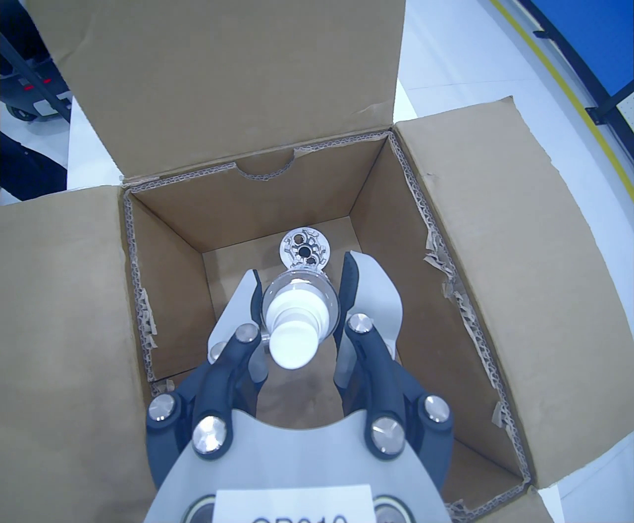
Relative to the camera, is pixel x=359, y=462 farther off than pixel x=56, y=435?
Options: No | Yes

No

What's the straight distance from pixel x=52, y=313 over to pixel x=237, y=213?
Options: 168 millimeters | 283 millimeters | 478 millimeters | 805 millimeters

168 millimeters

Estimate how far from the lens pixel x=390, y=170 is.
Options: 102 millimeters | 220 millimeters | 47 millimeters

220 millimeters

Check: pixel x=52, y=313 nearer than 360 millimeters to camera?
Options: No | Yes

Yes

I need to know: is pixel x=270, y=251 over 200 millimeters from the camera?
Options: No | Yes

Yes

i need the depth for pixel x=121, y=479
Options: 128 millimeters | 75 millimeters

128 millimeters

How far into the scene is pixel x=237, y=213, counting from the camera?
Options: 445 millimeters | 757 millimeters | 262 millimeters | 1288 millimeters

262 millimeters

